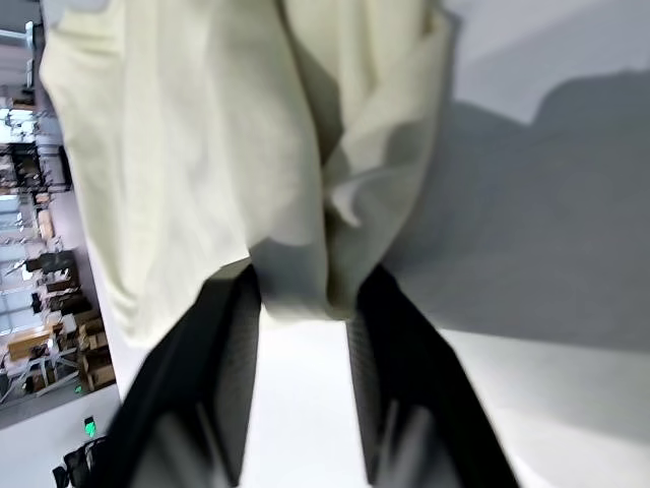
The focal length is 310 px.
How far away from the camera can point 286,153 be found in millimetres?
76

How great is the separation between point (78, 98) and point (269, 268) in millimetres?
313

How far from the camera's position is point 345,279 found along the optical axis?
7.5 cm

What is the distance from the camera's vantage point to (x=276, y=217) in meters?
0.076

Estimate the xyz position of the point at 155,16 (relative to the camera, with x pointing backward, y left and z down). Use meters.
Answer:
(-0.155, 0.086, -0.123)

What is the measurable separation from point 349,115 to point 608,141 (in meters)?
0.053

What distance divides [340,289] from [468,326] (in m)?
0.035

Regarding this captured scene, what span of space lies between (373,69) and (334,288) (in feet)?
0.168

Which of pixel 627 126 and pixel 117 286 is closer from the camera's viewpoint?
pixel 627 126

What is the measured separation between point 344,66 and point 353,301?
0.054 m

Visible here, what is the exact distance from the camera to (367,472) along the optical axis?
0.070 meters

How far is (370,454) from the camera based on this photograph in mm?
68

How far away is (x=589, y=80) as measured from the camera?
6.1 centimetres

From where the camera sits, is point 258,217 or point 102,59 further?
point 102,59

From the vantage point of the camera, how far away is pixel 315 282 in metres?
0.074

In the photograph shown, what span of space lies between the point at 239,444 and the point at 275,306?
0.109ft

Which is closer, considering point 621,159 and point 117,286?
point 621,159

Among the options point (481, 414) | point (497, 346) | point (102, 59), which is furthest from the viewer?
point (102, 59)

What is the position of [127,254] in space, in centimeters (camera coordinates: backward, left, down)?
(-25.5, 16.3, -0.3)

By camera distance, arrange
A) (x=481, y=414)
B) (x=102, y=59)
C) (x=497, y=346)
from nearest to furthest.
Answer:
(x=481, y=414) < (x=497, y=346) < (x=102, y=59)

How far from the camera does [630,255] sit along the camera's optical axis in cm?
6.2

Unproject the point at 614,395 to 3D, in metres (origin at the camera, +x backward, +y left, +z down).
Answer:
(-0.068, -0.065, 0.031)

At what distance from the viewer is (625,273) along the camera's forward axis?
2.49 inches
